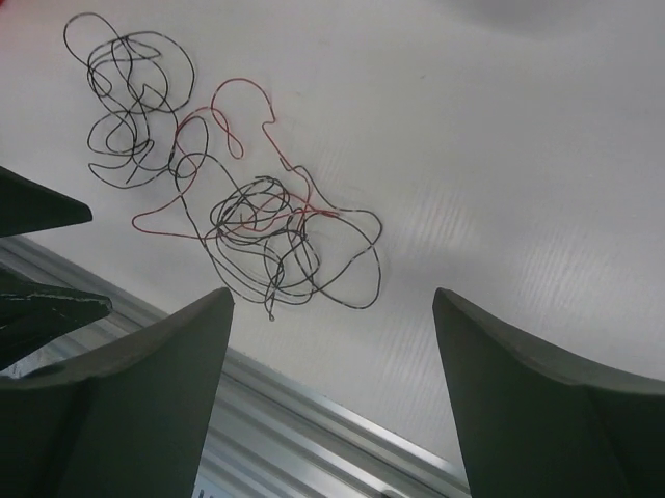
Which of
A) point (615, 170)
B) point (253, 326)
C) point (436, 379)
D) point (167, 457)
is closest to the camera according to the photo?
point (167, 457)

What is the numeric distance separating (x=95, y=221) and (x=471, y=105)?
0.37 metres

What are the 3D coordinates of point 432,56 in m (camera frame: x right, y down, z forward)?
(0.071, -0.142, 0.289)

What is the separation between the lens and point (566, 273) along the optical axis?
0.27m

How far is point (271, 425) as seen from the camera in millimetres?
353

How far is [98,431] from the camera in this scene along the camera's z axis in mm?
67

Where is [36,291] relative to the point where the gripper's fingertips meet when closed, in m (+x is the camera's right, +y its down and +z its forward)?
(-0.147, 0.001, 0.050)

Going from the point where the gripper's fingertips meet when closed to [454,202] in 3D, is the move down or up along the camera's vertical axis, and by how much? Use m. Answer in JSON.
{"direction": "up", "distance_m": 0.054}

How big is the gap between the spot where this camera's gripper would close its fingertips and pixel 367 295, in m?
0.17

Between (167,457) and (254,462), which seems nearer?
(167,457)

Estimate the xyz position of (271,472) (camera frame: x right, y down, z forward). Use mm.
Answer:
(-55, 192, 354)

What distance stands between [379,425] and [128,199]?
1.030ft

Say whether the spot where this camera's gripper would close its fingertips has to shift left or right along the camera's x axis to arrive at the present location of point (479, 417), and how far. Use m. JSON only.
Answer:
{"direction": "right", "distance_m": 0.039}

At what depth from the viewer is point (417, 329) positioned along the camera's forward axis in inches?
11.95

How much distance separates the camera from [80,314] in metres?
0.22

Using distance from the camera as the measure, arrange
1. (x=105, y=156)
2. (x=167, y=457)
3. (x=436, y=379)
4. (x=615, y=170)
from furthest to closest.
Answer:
(x=105, y=156)
(x=436, y=379)
(x=615, y=170)
(x=167, y=457)

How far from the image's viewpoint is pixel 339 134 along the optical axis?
0.32m

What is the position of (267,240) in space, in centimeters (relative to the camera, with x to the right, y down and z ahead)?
(-5.6, -1.2, 34.4)

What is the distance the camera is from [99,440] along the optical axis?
0.07 meters

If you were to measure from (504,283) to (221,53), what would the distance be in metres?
0.30

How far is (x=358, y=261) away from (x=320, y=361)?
8.9 centimetres

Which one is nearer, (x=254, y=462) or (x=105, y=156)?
(x=254, y=462)

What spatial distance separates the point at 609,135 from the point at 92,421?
0.30m

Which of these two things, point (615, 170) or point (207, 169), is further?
point (207, 169)

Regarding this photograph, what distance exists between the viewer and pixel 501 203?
0.28m

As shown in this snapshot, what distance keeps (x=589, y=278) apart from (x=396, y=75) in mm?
195

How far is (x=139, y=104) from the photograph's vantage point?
0.38 m
